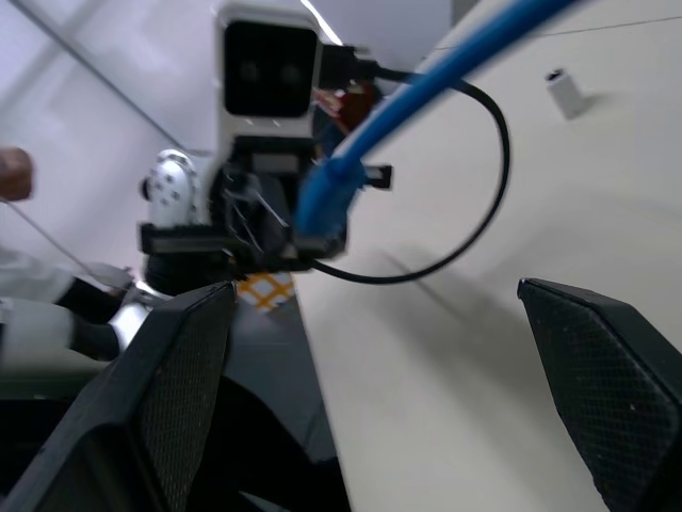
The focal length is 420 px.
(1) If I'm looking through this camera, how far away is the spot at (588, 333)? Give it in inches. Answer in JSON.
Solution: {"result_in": 2.9}
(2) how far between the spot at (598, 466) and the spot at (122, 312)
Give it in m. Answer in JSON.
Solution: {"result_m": 0.426}
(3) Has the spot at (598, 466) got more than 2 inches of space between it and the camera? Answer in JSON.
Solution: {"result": true}
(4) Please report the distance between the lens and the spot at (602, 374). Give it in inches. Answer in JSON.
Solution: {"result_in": 2.8}
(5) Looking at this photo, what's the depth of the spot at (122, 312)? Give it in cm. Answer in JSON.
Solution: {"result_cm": 41.2}
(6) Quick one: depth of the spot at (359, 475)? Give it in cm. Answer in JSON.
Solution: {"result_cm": 24.6}
